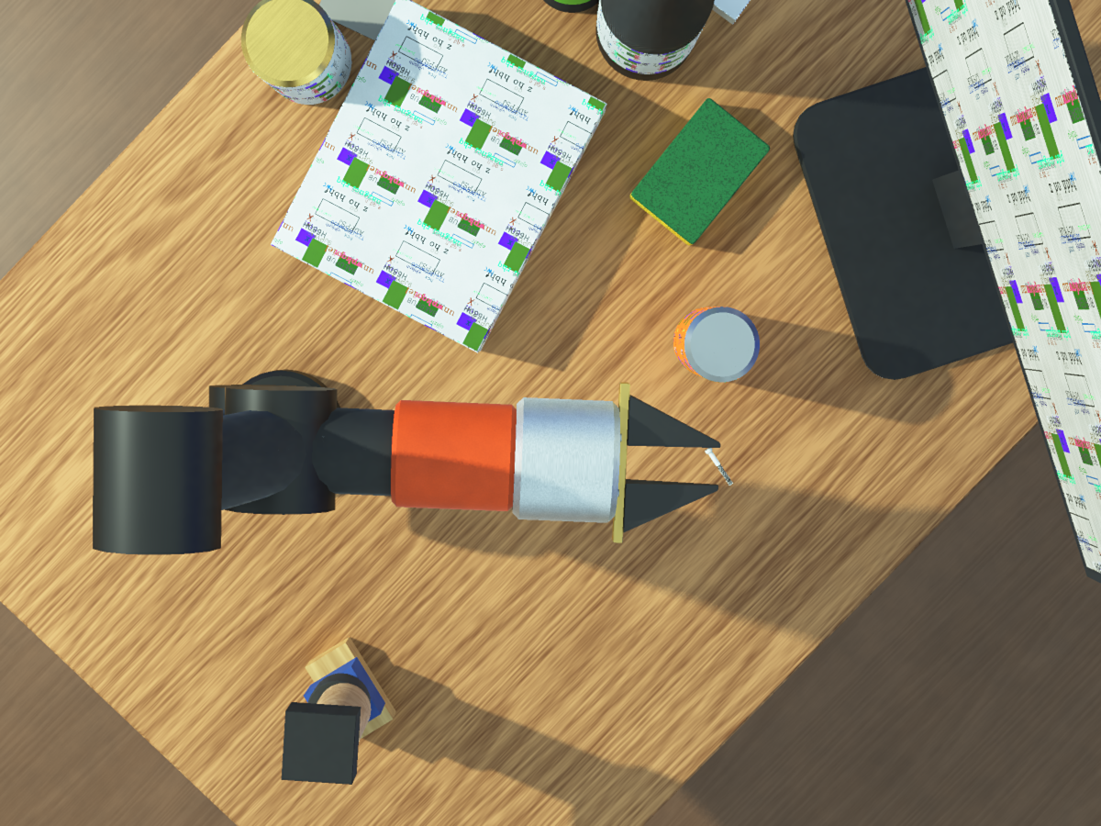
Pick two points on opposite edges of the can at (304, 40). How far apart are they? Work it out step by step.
Actual span: about 6.4 cm
Opposite edges: (264, 81), (329, 16)
Apparent span = sqrt((329 - 264)^2 + (81 - 16)^2) = 92 px
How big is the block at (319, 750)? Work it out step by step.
Actual span: about 5.1 cm
Opposite edges: (318, 782), (323, 704)
Apparent span = sqrt((323 - 318)^2 + (782 - 704)^2) = 78 px
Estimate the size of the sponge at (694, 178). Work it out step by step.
Actual span: about 9.5 cm
Opposite edges: (660, 221), (739, 122)
Apparent span = sqrt((739 - 660)^2 + (221 - 122)^2) = 127 px
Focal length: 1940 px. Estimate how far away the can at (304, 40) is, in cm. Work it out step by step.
Depth = focal length * actual span / apparent span = 1940 * 6.4 / 92 = 135.0 cm
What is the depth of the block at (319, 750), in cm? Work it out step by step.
Depth = focal length * actual span / apparent span = 1940 * 5.1 / 78 = 126.8 cm
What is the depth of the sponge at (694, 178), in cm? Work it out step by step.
Depth = focal length * actual span / apparent span = 1940 * 9.5 / 127 = 145.1 cm
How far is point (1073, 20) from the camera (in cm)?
100.1
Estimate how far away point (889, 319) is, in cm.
148.1
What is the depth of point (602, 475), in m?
1.16
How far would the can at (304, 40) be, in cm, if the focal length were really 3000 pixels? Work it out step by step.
Depth = focal length * actual span / apparent span = 3000 * 6.4 / 92 = 208.7 cm
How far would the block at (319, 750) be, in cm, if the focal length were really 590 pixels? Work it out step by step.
Depth = focal length * actual span / apparent span = 590 * 5.1 / 78 = 38.6 cm
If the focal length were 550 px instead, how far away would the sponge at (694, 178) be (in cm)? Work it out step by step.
Depth = focal length * actual span / apparent span = 550 * 9.5 / 127 = 41.1 cm
